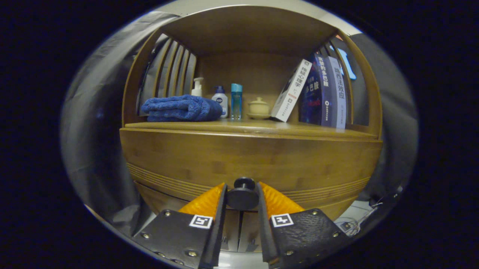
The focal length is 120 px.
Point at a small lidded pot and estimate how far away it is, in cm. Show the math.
Position in the image: (258, 107)
Opposite edges: (248, 108), (270, 108)
Apparent span = 270 - 248 = 22 px
Physical span ≈ 7.2 cm
Distance = focal length × physical span / apparent span = 120 × 7.2 / 22 = 39.3 cm
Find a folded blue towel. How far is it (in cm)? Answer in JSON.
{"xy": [181, 108], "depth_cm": 20.8}
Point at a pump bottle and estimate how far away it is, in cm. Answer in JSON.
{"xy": [197, 87], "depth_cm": 41.2}
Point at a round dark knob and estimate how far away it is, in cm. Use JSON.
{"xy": [243, 194], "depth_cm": 11.6}
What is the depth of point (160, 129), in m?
0.161
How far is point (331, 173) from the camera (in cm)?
14.9
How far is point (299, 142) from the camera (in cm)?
13.9
